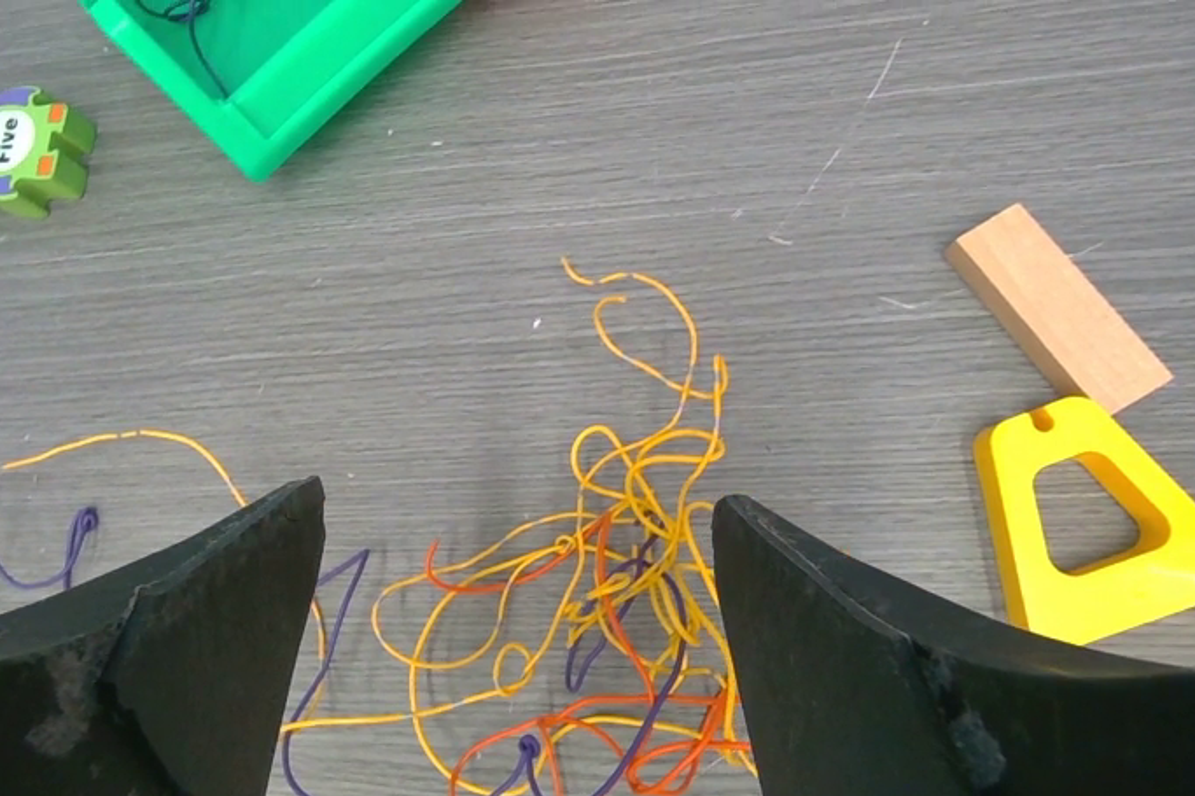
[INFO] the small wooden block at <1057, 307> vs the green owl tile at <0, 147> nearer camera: the small wooden block
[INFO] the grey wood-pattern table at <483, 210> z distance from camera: 30cm
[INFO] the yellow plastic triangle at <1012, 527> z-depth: 23cm
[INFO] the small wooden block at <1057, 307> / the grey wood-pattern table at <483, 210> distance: 21cm
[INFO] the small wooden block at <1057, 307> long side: 7cm
